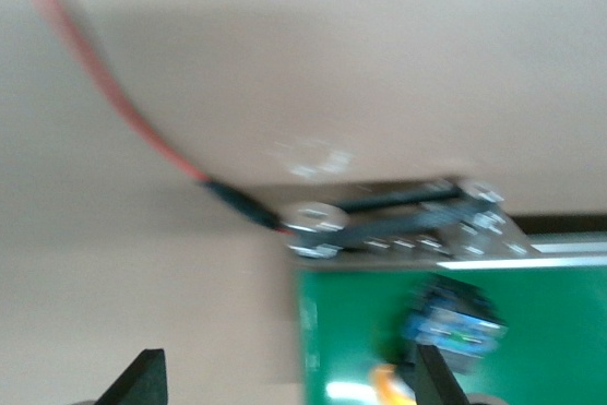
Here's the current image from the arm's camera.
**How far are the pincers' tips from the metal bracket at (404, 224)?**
about 9.9 centimeters

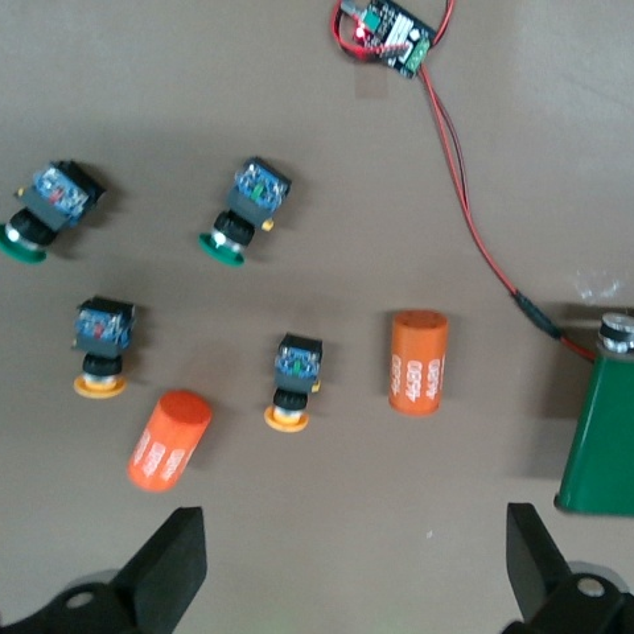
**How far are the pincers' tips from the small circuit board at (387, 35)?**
about 31.5 centimeters

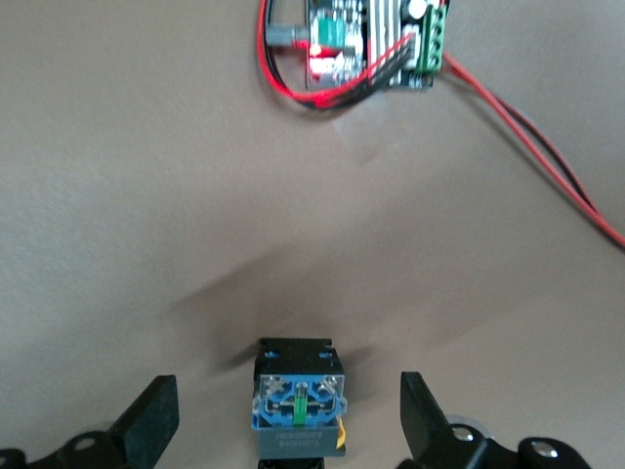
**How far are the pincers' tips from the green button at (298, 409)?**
about 1.8 centimeters

